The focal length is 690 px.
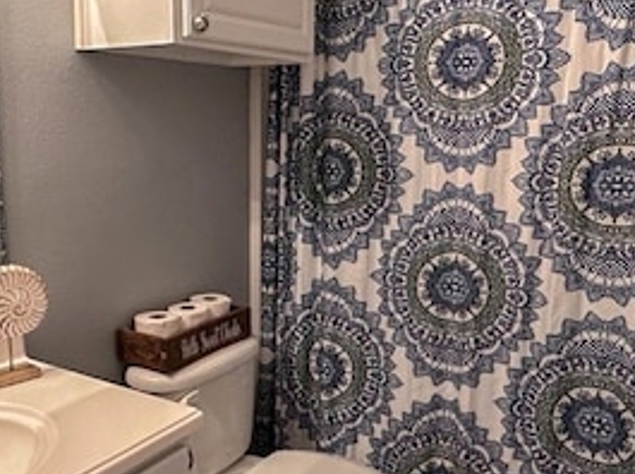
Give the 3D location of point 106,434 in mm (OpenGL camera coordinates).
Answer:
(-339, -316, -1091)

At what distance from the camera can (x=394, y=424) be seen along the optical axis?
204 cm

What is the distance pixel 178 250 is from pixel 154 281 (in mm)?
120

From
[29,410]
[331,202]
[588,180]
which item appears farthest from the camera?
[331,202]

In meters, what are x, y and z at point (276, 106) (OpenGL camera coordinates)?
(-0.13, 0.39, -2.06)

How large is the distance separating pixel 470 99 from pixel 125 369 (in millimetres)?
1116

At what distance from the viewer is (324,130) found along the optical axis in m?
2.03

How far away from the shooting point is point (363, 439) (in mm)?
2095

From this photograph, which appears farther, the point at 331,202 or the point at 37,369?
the point at 331,202

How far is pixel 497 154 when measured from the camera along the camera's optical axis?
1808 millimetres

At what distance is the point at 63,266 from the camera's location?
1537 mm

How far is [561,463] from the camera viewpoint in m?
1.83

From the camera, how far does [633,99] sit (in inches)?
65.1

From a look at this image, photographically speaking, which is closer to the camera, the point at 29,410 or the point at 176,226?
the point at 29,410

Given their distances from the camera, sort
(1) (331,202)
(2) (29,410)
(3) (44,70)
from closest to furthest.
(2) (29,410) < (3) (44,70) < (1) (331,202)

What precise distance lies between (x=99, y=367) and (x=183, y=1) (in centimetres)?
88

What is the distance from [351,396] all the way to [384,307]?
11.7 inches

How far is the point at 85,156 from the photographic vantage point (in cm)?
155

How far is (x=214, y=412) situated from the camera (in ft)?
5.93

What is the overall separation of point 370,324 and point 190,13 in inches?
41.8

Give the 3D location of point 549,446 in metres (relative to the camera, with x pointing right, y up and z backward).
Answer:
(0.59, -0.54, -1.84)

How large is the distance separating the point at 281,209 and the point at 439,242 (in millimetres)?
492
